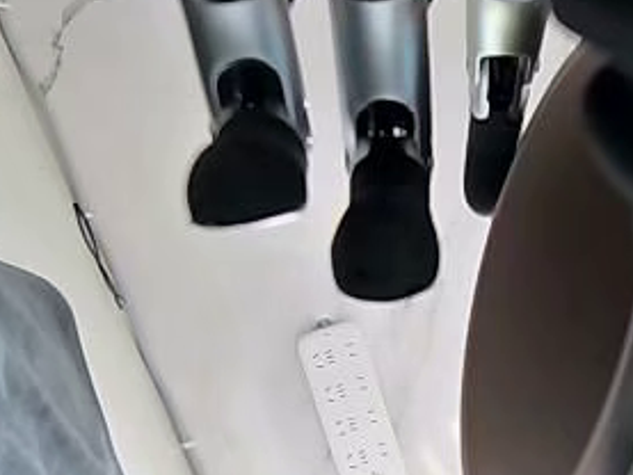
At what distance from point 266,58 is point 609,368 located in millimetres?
90

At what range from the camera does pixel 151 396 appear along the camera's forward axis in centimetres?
70.8

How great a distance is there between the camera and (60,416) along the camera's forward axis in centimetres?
42.3

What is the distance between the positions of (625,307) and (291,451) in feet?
2.147

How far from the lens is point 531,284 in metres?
0.151

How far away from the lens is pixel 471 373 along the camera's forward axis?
0.154 metres

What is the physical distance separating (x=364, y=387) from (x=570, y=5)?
0.713 m

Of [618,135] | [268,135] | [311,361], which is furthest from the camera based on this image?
[311,361]

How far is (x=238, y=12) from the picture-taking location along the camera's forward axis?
0.117 meters

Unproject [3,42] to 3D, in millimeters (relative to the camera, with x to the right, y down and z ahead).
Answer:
(-268, -171, 724)

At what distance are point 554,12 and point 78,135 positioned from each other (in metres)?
0.728

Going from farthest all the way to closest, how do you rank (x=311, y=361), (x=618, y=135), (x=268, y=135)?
(x=311, y=361) → (x=268, y=135) → (x=618, y=135)

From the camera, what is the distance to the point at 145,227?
0.751 metres

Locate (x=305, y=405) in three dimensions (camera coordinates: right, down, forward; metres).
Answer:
(-0.014, 0.176, 0.756)

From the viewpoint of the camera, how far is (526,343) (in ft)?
0.493

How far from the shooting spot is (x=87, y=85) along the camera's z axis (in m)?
0.755

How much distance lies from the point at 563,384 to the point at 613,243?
3.2cm

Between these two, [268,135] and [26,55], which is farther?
[26,55]

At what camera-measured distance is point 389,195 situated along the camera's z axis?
0.419ft

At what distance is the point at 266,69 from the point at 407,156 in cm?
2.9

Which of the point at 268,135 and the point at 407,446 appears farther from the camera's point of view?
the point at 407,446

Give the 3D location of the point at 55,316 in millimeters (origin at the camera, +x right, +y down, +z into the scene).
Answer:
(-158, 51, 492)
